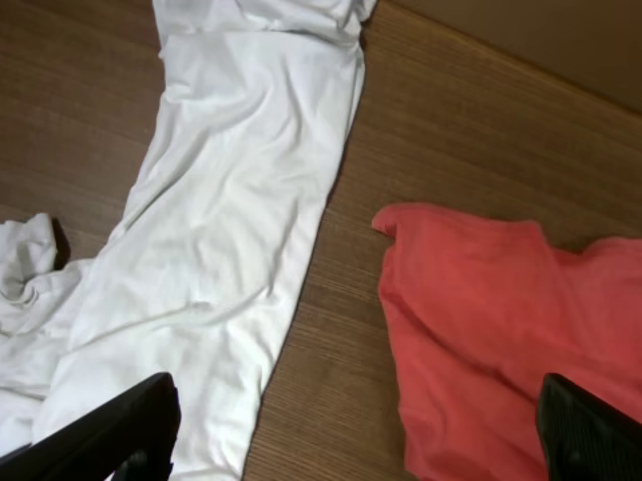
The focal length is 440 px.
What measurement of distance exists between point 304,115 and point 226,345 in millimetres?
168

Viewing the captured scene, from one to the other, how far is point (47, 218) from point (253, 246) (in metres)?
0.14

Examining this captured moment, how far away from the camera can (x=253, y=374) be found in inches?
11.45

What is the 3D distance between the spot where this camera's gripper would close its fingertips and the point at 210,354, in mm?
214

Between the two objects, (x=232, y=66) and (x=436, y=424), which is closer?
(x=436, y=424)

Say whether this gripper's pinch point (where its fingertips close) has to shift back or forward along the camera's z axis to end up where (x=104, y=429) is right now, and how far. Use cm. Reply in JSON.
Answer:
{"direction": "back", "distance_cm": 2.3}

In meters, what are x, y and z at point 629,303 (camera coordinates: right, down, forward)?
(0.234, 0.048, 0.307)

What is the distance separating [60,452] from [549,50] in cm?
37.4

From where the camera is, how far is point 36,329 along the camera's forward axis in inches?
11.59

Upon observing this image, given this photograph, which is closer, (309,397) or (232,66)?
(309,397)

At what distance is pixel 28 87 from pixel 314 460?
1.077 ft

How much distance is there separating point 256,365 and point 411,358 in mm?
105

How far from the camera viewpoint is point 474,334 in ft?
0.99

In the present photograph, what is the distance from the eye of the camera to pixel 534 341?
0.985 ft

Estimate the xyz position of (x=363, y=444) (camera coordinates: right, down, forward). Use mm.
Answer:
(28, 136, 286)

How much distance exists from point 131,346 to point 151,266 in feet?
0.17

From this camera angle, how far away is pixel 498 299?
0.31m

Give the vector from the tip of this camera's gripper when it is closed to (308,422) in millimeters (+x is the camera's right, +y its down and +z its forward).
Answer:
(-16, 87, 194)

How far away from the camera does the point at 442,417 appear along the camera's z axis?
29.0cm

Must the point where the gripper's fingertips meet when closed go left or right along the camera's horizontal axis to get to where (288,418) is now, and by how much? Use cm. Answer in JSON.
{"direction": "left", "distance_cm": 2.9}

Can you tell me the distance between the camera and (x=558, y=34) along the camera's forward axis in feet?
0.98

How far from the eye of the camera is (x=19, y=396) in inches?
11.18

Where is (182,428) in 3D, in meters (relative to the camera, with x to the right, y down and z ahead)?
(-0.085, 0.116, 0.276)

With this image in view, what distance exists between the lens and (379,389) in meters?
0.29
